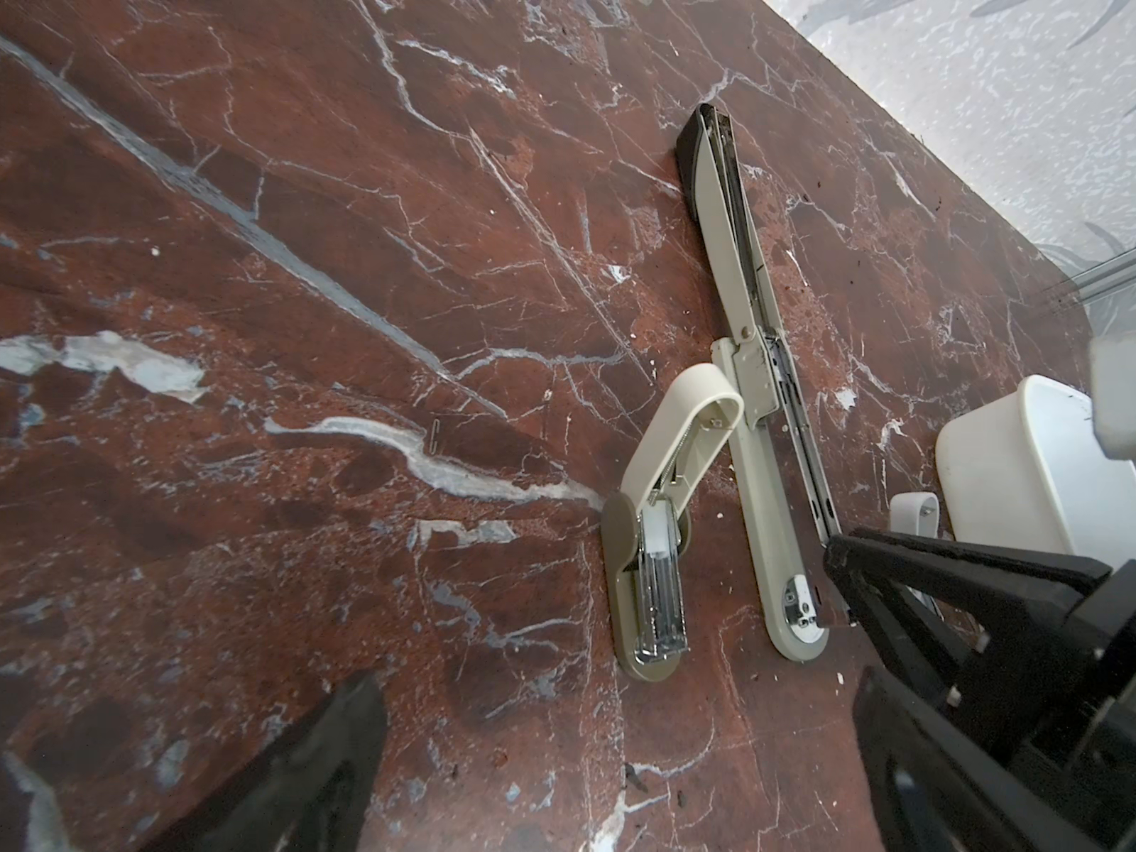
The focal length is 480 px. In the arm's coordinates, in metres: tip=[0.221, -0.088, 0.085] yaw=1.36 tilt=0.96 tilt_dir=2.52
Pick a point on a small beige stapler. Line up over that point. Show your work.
Small beige stapler: pixel (650, 559)
Going straight down, the gripper lands at: (489, 673)
Offset right in the picture ~ 0.052 m
Offset up in the picture ~ 0.036 m
Picture right, in the arm's axes = (cos(yaw), sin(yaw)) = (cos(1.36), sin(1.36)) = (0.209, 0.978)
Picture up, in the arm's axes = (-sin(yaw), cos(yaw)) = (-0.978, 0.209)
Move = offset right * picture right + offset up * picture up = 0.052 * (0.209, 0.978) + 0.036 * (-0.978, 0.209) = (-0.024, 0.058) m
Target = tip + move = (0.221, -0.088) + (-0.024, 0.058) = (0.197, -0.030) m
Distance to move = sqrt((-0.024)**2 + 0.058**2) = 0.063 m
Lined up already (within 0.02 m)? 0.063 >= 0.02, so no
